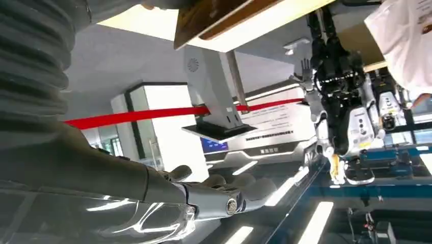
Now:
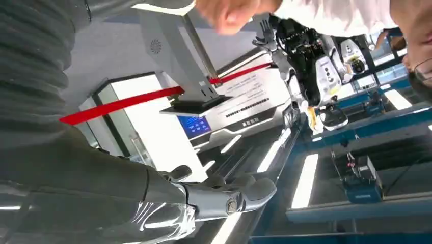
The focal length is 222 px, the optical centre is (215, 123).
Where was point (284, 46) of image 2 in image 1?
[320, 87]
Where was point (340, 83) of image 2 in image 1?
[372, 137]
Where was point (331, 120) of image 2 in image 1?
[355, 174]
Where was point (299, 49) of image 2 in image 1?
[335, 94]
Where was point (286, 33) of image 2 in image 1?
[326, 76]
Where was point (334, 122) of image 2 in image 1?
[358, 177]
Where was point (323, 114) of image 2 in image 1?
[348, 166]
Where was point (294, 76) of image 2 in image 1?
[325, 120]
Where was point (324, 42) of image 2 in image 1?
[363, 92]
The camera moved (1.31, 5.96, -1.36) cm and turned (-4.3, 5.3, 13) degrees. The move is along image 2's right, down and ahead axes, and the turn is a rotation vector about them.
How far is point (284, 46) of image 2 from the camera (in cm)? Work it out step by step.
Match in image 1: (320, 87)
Lens distortion: small
Corrected for the turn = (320, 87) rotated by (4.3, -5.3, -13) degrees = (285, 51)
Shift in y = 51 - 46 = 5 px, too small to triangulate
Depth ~ 190.3 cm
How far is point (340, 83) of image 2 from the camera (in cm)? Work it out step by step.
Match in image 1: (372, 137)
Lens distortion: small
Corrected for the turn = (372, 137) rotated by (4.3, -5.3, -13) degrees = (341, 89)
Shift in y = 89 - 83 = 6 px, too small to triangulate
Depth ~ 191.7 cm
